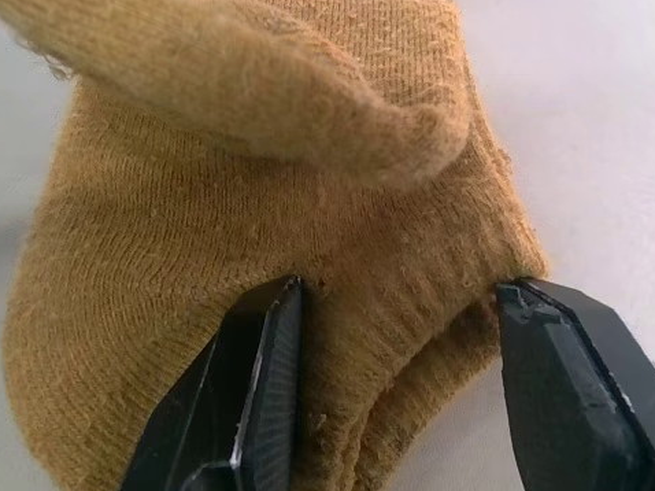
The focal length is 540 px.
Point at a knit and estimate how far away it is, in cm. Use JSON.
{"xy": [261, 183], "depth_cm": 9.7}
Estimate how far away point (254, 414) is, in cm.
6.4
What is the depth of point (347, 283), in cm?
9.4
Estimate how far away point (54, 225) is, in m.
0.095
